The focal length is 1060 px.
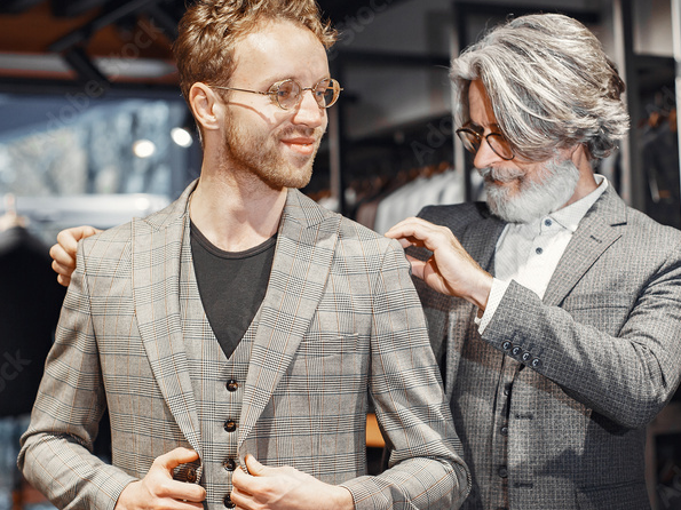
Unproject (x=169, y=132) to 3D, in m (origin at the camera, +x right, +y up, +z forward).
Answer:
(-1.19, 0.86, 7.48)

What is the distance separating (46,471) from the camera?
64.3 inches

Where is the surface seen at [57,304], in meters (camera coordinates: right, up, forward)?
(-1.63, -0.29, 6.20)

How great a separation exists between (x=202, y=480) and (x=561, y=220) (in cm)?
87

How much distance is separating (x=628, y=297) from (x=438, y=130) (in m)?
3.11

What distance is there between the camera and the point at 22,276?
20.1 ft

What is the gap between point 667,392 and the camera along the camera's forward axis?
179 centimetres

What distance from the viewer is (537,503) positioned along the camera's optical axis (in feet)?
6.00

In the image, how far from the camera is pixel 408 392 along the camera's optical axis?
1.64 metres

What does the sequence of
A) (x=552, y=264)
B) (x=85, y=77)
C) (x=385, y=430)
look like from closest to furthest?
1. (x=385, y=430)
2. (x=552, y=264)
3. (x=85, y=77)

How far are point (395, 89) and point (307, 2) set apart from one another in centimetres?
449

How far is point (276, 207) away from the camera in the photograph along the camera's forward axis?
1762mm

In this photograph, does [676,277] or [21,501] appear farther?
[21,501]

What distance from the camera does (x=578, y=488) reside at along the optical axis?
1851mm

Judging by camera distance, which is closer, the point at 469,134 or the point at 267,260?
the point at 267,260

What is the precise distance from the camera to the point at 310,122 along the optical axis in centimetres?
167

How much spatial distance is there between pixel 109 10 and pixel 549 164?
3761mm

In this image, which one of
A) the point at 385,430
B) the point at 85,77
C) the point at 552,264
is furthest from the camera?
the point at 85,77

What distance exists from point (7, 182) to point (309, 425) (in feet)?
21.6

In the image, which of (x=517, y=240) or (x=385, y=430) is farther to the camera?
(x=517, y=240)

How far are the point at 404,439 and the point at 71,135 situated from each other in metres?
6.63

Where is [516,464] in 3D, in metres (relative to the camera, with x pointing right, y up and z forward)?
(0.31, -0.37, 1.85)

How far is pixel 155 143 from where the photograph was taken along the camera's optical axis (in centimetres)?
751
